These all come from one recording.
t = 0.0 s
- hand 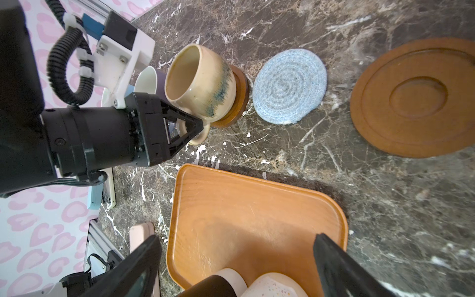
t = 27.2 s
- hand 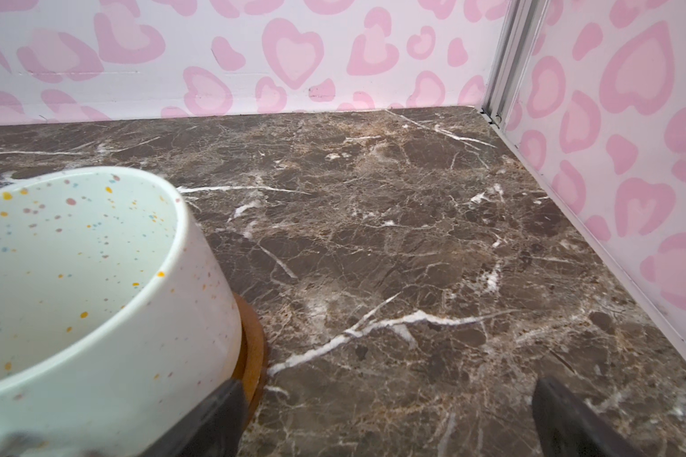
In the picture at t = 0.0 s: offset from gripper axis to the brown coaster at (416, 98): right by 18.2 centimeters; up by 5.5 centimeters
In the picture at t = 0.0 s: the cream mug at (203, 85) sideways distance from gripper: left by 4.0 centimeters
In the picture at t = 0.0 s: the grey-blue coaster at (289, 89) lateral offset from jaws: right by 8.0 centimeters
